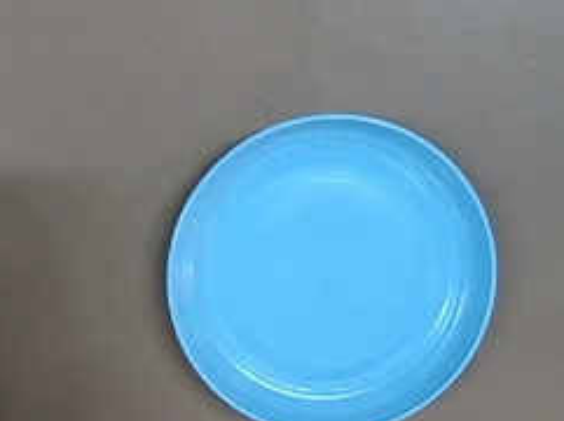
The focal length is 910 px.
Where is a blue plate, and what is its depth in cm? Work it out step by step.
Position in the image: (333, 253)
Edges: (167, 274), (494, 274)
Size in pixels = 494 - 167 = 327 px
True size ≈ 19.9 cm
Depth = focal length * true size / size in pixels = 910 * 19.9 / 327 = 55.4 cm
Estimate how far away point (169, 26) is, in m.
0.548
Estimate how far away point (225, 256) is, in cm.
56.0
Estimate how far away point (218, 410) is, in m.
0.586
